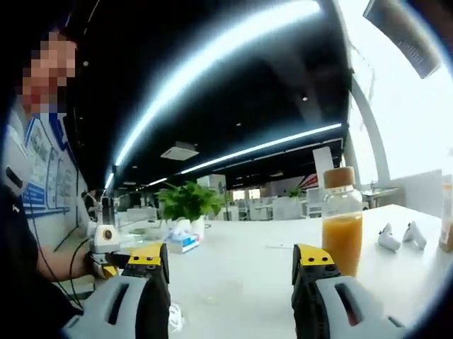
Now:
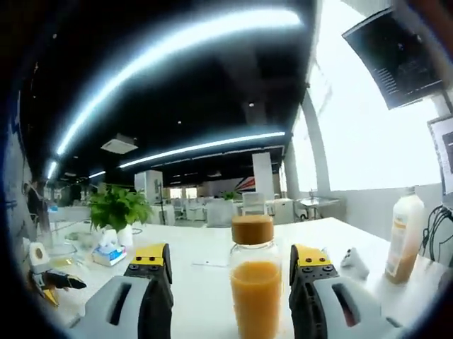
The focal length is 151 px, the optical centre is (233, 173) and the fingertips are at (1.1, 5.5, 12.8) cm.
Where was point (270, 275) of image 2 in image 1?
[353, 217]
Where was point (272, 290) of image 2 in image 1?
[355, 232]
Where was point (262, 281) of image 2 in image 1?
[345, 222]
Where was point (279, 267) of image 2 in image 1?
[359, 211]
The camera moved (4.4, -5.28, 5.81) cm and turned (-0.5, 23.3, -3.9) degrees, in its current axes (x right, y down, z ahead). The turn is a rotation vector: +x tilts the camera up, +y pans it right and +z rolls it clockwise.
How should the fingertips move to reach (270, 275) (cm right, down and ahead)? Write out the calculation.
Match in image 1: (353, 217)
Lens distortion: too large to triangulate
Estimated depth ≈ 13.6 cm
Right of the camera ≈ 4.1 cm
Down from the camera ≈ 11.5 cm
Offset = (right, down, depth) - fingertips = (4.1, 11.5, 13.6) - (1.1, 5.5, 12.8) = (3.0, 6.0, 0.8) cm
If I closed now, would that point be between the fingertips? no
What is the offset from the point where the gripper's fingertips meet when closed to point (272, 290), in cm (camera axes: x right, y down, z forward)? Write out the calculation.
Match in image 1: (355, 232)
Lens distortion: too large to triangulate
Estimated depth ≈ 13.3 cm
Right of the camera ≈ 4.6 cm
Down from the camera ≈ 13.9 cm
Offset = (right, down, depth) - fingertips = (4.6, 13.9, 13.3) - (1.1, 5.5, 12.8) = (3.5, 8.4, 0.5) cm
If I closed now, would that point be between the fingertips? no
